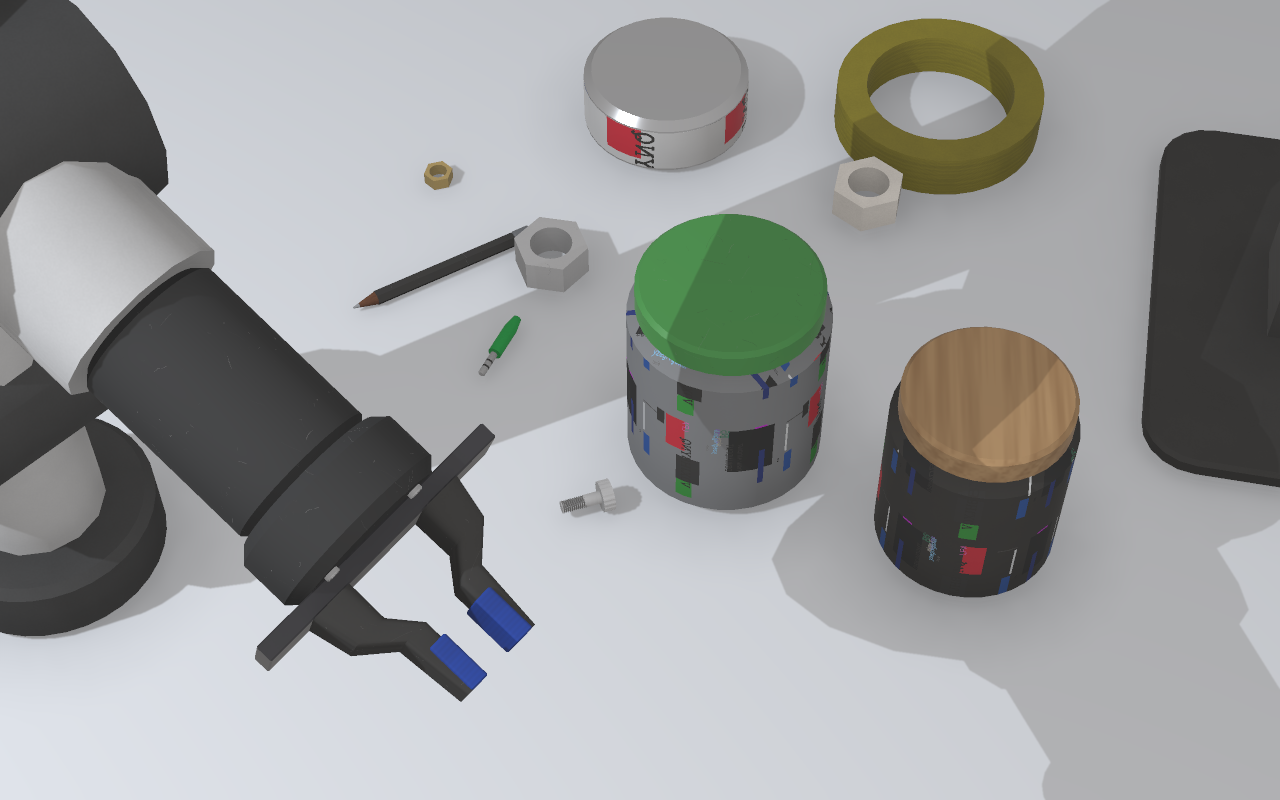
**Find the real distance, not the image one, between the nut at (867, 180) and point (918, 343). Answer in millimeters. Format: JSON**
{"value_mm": 103}

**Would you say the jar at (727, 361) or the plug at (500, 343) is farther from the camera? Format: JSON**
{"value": "plug"}

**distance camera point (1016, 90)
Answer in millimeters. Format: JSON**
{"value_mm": 1085}

